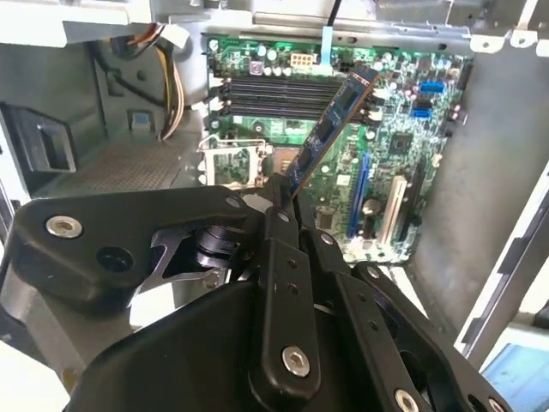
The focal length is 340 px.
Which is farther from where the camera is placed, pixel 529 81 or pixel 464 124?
pixel 464 124

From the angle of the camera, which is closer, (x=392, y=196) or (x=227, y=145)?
(x=227, y=145)

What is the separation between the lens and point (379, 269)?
119 millimetres

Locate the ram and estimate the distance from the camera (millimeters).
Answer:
(329, 129), 147 millimeters

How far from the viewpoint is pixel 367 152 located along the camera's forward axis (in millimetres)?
356

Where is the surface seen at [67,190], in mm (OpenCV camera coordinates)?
(-141, -10, 230)

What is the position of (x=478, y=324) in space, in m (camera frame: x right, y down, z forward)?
(0.160, 0.093, 0.263)

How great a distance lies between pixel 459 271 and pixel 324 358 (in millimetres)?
304

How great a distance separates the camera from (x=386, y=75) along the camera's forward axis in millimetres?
318

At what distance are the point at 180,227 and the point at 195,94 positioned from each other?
0.274m

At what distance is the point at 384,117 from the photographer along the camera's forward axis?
1.109 ft

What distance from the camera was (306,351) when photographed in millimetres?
66

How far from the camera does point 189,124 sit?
34.9 cm

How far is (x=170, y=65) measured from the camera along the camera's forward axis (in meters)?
0.311

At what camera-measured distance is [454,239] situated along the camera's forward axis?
1.107ft

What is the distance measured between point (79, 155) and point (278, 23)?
0.687 feet

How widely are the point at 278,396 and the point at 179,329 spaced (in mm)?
23

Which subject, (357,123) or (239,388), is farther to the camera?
(357,123)
